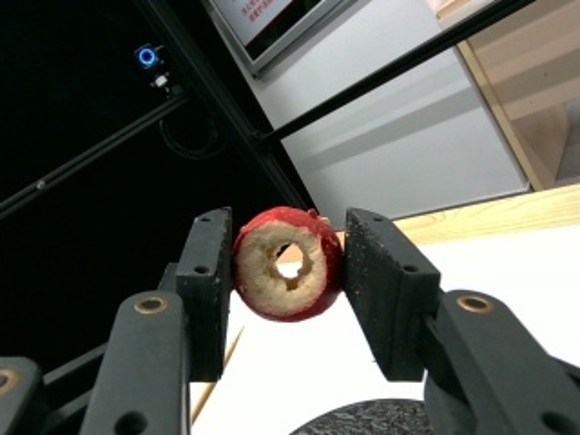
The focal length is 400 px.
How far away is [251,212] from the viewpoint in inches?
65.95

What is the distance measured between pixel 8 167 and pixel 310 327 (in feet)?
3.85

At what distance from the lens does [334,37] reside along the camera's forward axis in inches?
57.64

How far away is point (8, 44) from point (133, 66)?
0.40 metres

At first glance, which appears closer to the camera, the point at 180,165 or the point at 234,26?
the point at 180,165

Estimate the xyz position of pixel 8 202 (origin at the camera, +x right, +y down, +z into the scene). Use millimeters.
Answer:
(-845, -47, 1105)

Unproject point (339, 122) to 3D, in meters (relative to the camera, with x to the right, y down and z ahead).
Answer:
(0.198, -0.386, 1.621)

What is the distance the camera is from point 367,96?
149.5cm

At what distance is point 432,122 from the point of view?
4.639 feet

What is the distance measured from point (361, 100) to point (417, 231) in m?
1.13

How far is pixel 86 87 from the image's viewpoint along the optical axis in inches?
51.62

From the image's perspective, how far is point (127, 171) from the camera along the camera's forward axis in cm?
137.6

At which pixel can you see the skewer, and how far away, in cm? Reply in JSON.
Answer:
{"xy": [205, 394], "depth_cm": 42.8}

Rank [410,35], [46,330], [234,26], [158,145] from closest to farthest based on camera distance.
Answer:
[46,330] < [410,35] < [158,145] < [234,26]

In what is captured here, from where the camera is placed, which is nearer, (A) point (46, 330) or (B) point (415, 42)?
(A) point (46, 330)

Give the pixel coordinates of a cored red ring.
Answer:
[289, 263]

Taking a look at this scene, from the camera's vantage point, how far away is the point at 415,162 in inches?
60.18

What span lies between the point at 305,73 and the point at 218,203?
637 millimetres

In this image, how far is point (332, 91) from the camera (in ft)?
5.20
